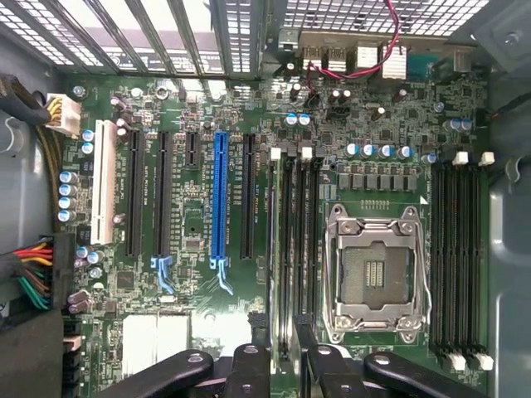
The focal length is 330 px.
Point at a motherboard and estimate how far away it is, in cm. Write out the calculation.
Location: (280, 199)
Opposite edges: (76, 236), (487, 234)
Apparent span = √((487 − 76)² + (236 − 234)²) = 411 px
Real span ≈ 30.6 cm
Depth = focal length × real span / apparent span = 330 × 30.6 / 411 = 24.6 cm
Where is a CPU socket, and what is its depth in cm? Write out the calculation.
Location: (375, 282)
Opposite edges: (377, 218), (377, 331)
Apparent span = 331 − 218 = 113 px
Real span ≈ 8.3 cm
Depth = focal length × real span / apparent span = 330 × 8.3 / 113 = 24.2 cm
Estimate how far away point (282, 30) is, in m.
0.212
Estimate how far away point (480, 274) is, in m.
0.249
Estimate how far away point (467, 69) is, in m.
0.229
